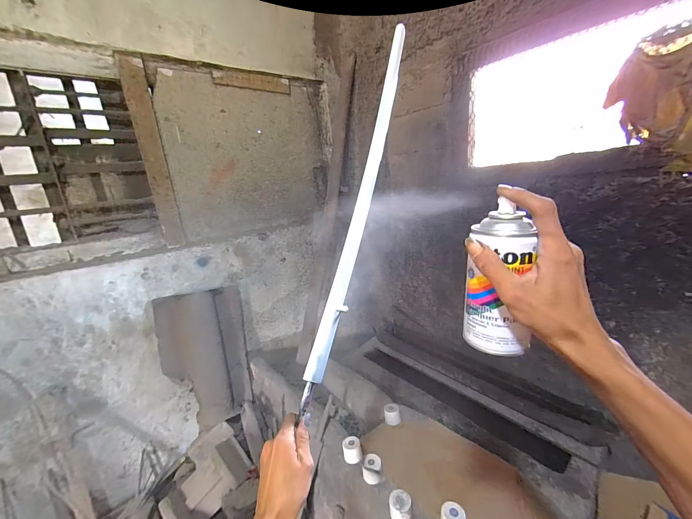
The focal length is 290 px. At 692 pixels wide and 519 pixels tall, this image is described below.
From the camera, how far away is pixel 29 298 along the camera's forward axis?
1.17 meters

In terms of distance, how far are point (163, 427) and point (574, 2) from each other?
2558 mm

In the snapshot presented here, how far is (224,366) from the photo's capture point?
155.1cm

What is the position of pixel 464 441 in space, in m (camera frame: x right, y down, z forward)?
(0.426, 0.656, 1.063)

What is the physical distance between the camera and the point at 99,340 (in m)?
1.33

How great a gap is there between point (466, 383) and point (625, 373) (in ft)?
4.94

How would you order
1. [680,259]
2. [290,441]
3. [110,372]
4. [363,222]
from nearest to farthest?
1. [290,441]
2. [363,222]
3. [680,259]
4. [110,372]

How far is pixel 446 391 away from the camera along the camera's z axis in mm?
1616

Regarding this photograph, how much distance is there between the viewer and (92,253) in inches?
51.14

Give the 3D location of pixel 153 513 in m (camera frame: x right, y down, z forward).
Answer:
(-0.857, 1.131, 1.311)

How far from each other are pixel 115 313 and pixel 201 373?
19.39 inches

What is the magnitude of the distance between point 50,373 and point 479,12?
2343mm

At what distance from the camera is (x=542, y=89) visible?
117.6 cm

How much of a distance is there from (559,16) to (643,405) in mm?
1438

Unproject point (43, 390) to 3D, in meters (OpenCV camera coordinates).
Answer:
(-1.241, 0.535, 1.206)

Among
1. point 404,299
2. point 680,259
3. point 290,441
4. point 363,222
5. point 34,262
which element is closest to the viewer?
point 290,441

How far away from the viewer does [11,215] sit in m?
1.19

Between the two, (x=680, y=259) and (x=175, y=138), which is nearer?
(x=680, y=259)

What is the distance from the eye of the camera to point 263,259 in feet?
5.81

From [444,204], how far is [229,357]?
146.7 cm

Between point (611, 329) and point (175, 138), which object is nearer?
point (611, 329)

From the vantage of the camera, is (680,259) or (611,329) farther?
(611,329)

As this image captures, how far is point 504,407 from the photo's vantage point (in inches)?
55.37
